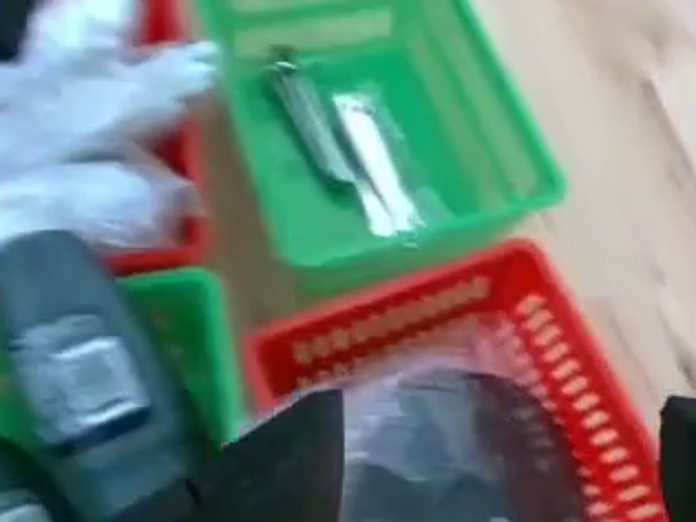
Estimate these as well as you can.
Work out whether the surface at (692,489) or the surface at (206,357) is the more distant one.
The surface at (206,357)
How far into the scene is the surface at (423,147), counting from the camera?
34 centimetres
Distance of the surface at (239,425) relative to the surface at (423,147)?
17 centimetres
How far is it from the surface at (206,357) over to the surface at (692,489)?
18 centimetres
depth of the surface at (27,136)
24 centimetres
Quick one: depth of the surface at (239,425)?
22 centimetres
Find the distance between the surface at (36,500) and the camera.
23 centimetres
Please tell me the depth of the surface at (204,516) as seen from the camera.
7 centimetres
